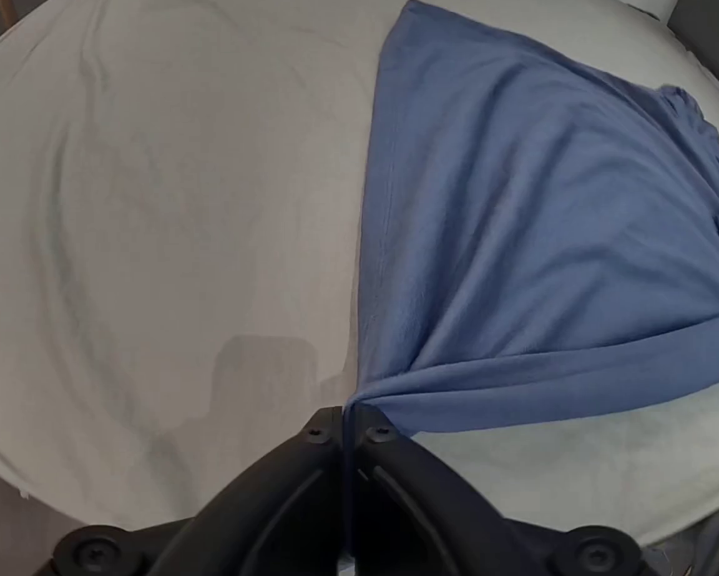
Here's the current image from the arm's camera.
The distance from the camera to the spot at (170, 144) comes out to 24.1 centimetres.
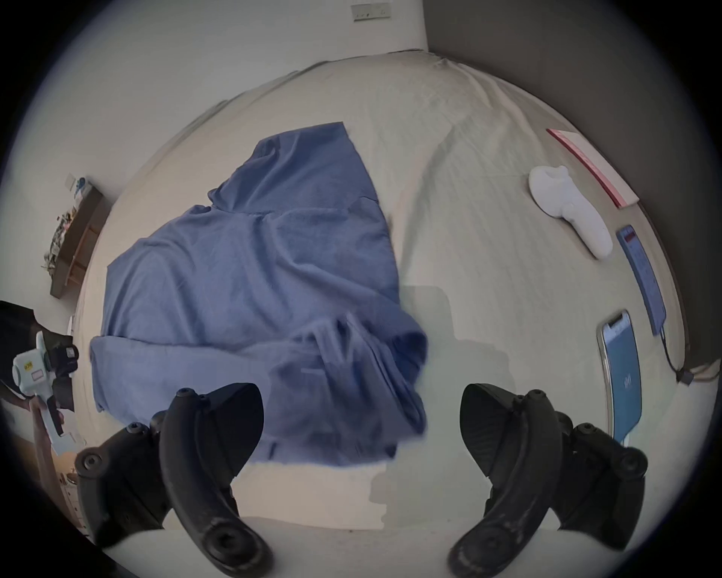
The distance from the camera to the spot at (418, 260) comes out to 17.6 centimetres.
